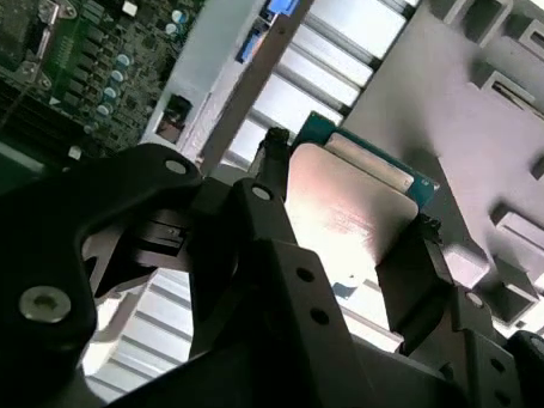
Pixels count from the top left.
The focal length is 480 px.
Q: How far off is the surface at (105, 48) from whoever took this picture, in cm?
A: I'd estimate 33.8 cm.
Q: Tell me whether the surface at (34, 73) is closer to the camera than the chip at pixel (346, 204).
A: no
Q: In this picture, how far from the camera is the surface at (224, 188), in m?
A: The surface at (224, 188) sits about 0.117 m away.
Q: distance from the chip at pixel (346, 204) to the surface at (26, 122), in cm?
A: Looks like 31.2 cm.
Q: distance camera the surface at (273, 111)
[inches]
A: 14.3 in or so.
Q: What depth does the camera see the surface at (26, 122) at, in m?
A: I'd say 0.369 m.
